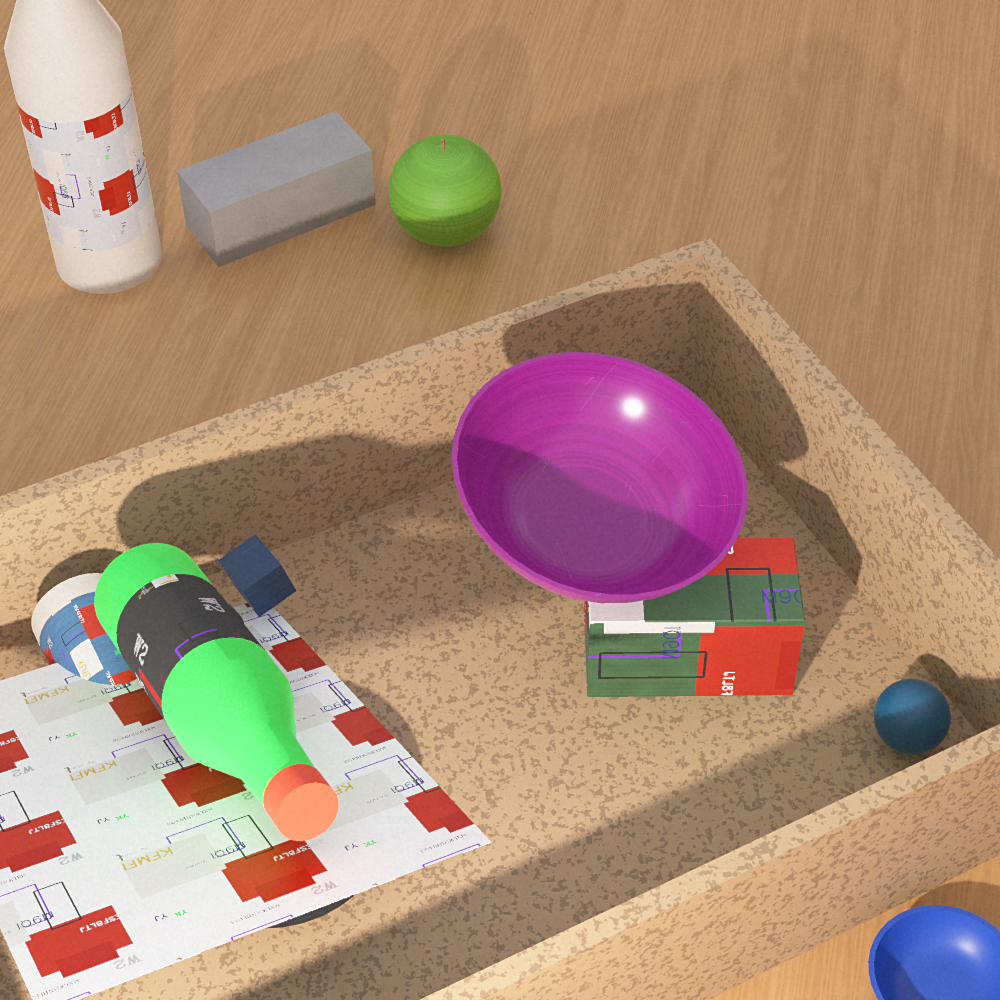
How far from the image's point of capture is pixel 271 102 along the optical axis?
1536 mm

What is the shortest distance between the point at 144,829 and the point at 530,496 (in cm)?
31.8

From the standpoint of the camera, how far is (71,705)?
1.047m

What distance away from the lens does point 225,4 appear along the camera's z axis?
5.330 feet

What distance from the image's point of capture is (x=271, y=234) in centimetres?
141.6

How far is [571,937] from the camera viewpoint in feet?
3.007

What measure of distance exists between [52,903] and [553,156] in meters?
0.786

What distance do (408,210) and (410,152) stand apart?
4.2cm

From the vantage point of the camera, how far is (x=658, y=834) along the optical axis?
1089 millimetres

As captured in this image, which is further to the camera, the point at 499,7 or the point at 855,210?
the point at 499,7

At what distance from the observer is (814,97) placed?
1.532 m

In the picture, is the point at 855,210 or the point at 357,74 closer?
the point at 855,210

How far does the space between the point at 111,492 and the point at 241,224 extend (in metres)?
0.332

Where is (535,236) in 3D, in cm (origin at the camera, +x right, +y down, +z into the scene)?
(2.6, -19.1, 142.7)

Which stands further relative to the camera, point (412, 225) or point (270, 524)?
point (412, 225)

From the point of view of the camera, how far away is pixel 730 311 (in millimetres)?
1225

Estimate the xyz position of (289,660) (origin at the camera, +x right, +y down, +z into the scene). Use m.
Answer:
(-0.114, 0.087, 1.066)
